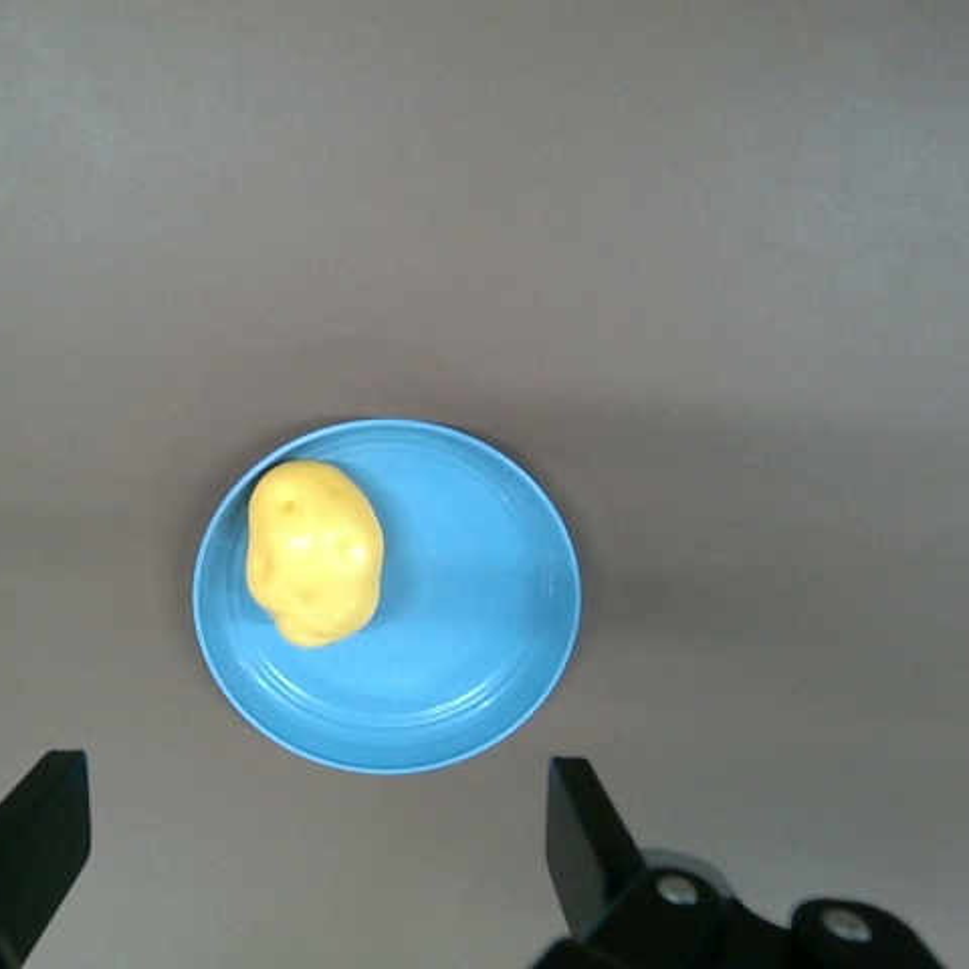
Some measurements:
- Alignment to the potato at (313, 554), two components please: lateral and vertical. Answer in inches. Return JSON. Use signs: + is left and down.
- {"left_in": 0.6, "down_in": -0.2}
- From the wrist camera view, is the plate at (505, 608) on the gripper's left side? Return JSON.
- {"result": false}
